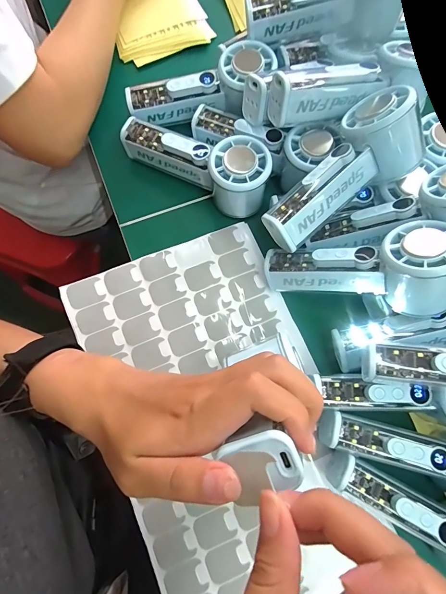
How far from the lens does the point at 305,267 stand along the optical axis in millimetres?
290

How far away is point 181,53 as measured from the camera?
38.6 centimetres

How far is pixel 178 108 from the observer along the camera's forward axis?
34.4 centimetres

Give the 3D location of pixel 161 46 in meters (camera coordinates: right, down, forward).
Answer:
(-0.072, -0.296, 0.387)

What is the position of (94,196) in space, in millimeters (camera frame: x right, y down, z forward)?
(-200, -156, 511)

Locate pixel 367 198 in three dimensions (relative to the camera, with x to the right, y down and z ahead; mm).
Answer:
(136, -93, 310)

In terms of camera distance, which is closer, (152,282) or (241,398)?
(241,398)

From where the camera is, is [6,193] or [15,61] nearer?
[15,61]

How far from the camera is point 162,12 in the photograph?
417mm

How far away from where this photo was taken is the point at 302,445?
0.15 metres

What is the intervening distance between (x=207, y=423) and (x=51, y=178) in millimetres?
454

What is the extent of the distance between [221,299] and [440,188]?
204 mm

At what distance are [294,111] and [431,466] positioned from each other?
31.1 centimetres

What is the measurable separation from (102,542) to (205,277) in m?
0.28

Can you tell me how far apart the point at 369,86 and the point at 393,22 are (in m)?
0.10

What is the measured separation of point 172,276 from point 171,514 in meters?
0.21

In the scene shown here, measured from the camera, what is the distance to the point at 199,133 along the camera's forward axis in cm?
33.7

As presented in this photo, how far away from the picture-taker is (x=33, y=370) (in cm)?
23.1

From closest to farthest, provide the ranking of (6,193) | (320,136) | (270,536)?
(270,536) < (320,136) < (6,193)

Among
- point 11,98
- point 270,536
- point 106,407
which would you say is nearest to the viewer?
point 270,536

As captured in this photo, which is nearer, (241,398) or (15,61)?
(241,398)

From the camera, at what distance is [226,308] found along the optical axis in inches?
12.77

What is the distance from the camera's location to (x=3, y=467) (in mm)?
196
